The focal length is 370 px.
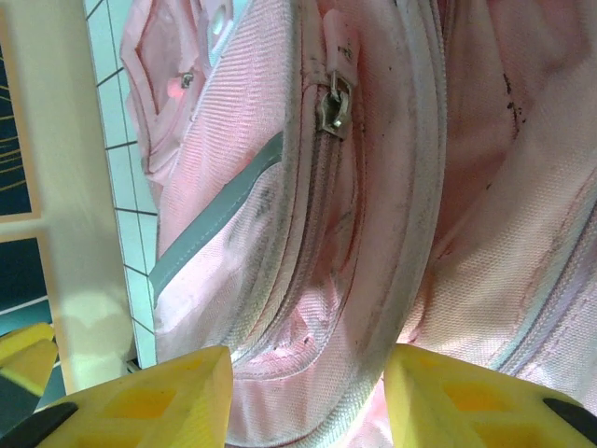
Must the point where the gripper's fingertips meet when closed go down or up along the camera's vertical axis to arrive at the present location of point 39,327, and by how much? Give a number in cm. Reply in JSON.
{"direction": "down", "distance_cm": 6.0}

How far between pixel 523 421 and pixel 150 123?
13.31 inches

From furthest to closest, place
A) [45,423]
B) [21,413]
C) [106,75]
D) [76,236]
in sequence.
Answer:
[76,236] > [106,75] > [21,413] > [45,423]

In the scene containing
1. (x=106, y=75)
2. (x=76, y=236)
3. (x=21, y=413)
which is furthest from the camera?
(x=76, y=236)

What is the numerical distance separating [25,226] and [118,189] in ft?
0.560

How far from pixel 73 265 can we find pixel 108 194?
142 millimetres

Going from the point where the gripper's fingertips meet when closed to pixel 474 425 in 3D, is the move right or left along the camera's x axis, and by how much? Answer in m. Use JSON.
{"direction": "right", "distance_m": 0.025}

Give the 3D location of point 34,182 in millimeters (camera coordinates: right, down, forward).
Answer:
(-438, -75, 604)

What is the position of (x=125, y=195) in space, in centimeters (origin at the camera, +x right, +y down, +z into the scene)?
(-27.3, -5.1, 58.0)

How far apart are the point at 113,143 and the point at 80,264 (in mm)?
241

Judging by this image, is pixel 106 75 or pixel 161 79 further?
pixel 106 75

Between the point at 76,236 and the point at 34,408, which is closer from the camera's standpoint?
the point at 34,408

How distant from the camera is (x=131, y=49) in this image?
331 mm

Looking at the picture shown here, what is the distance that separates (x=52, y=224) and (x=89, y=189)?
0.084m

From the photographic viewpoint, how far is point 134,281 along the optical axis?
618 millimetres

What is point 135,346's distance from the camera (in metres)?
0.679

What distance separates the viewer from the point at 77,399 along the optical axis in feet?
0.211

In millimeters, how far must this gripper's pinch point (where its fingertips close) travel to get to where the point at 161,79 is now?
285

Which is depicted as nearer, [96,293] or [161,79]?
[161,79]

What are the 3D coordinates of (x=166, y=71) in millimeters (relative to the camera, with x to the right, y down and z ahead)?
(-106, -125, 293)

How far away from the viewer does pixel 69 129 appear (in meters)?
0.626

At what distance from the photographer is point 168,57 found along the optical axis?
28.7 centimetres

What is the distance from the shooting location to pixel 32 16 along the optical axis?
0.579 meters

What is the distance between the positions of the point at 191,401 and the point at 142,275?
1.878 feet

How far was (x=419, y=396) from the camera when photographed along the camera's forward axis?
0.222ft

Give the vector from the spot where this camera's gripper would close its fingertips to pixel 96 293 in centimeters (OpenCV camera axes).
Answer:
(-38.2, 8.9, 59.6)

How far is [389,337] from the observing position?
9.3 centimetres
